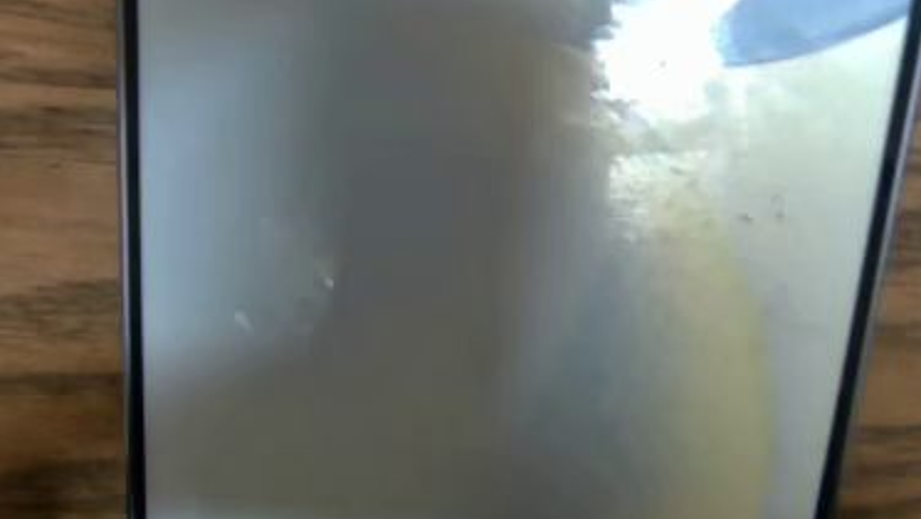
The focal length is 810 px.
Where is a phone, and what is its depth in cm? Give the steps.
Position in the image: (522, 85)
Edges: (127, 306), (872, 306)
Size in the image = 872 − 127 = 745 px
Actual size ≈ 8.2 cm
Depth = focal length × actual size / size in the image = 810 × 8.2 / 745 = 8.9 cm
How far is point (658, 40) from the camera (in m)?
0.081
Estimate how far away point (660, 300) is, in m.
0.088
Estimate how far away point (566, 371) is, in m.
0.090
